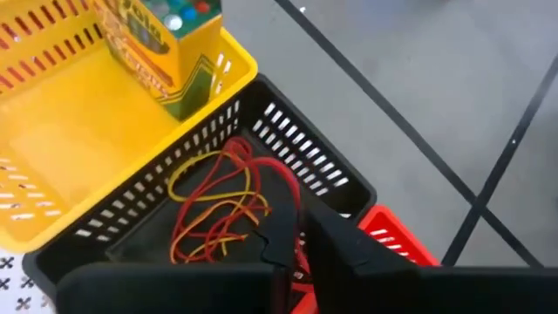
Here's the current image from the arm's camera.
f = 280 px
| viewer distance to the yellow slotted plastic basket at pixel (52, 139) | 18.1 cm |
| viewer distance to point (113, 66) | 20.3 cm |
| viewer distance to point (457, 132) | 162.1 cm |
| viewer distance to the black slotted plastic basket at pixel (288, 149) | 20.5 cm |
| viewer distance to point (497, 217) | 154.3 cm |
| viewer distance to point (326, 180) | 19.8 cm |
